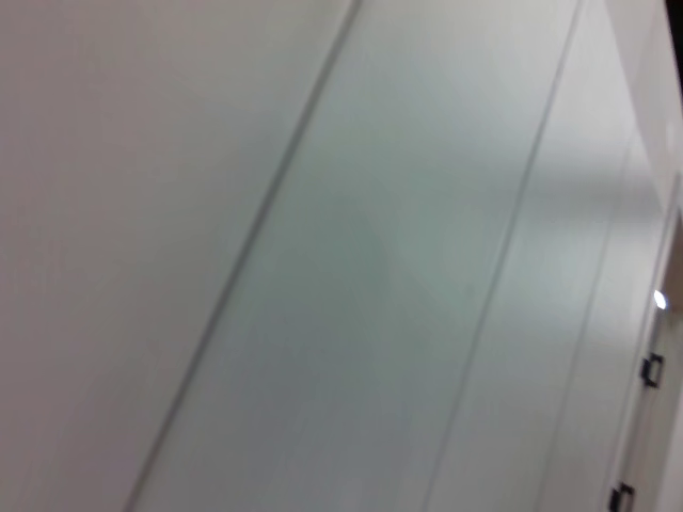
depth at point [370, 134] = 48.0 cm
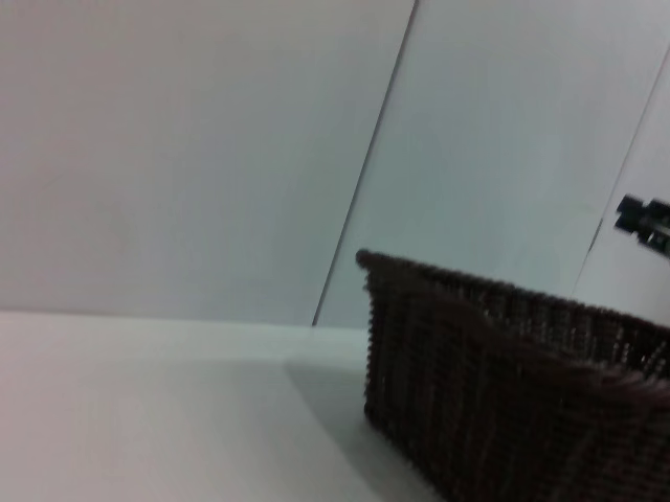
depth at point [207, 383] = 42.8 cm
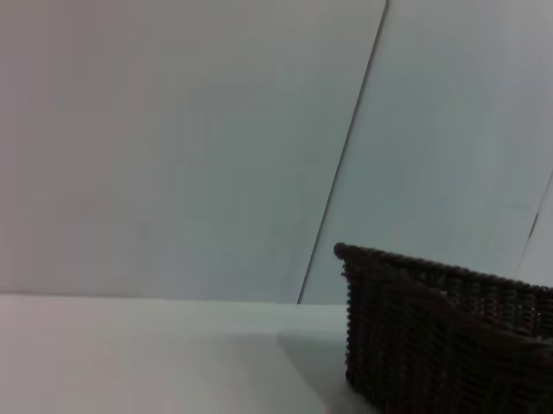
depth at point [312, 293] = 59.4 cm
